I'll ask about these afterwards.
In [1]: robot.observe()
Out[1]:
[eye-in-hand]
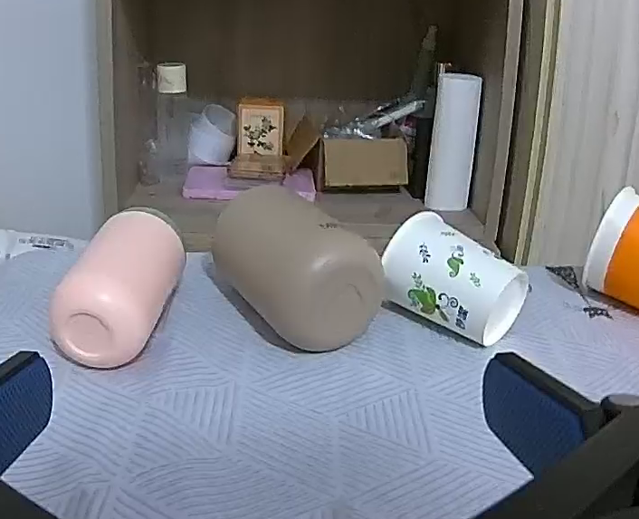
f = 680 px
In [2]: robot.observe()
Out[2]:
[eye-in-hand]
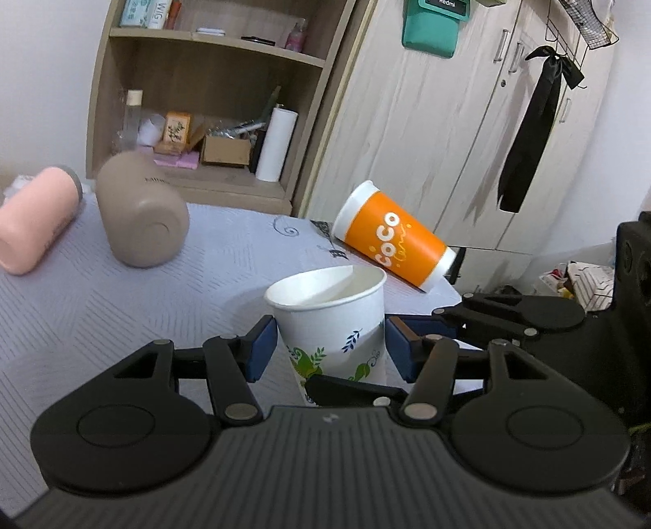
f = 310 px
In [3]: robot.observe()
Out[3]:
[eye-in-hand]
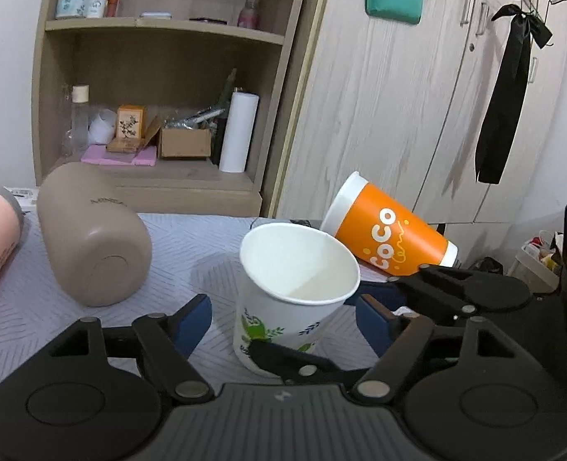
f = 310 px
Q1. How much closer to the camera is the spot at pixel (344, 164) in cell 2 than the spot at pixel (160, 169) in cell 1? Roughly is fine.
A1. 31 cm

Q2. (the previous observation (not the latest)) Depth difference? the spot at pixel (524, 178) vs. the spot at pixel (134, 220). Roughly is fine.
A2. 47 cm

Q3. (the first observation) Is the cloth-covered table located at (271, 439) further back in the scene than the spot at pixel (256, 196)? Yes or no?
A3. no

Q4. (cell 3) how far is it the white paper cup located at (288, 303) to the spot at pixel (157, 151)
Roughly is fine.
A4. 67 cm

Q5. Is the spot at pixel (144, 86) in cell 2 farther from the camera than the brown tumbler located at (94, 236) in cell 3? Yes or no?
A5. yes

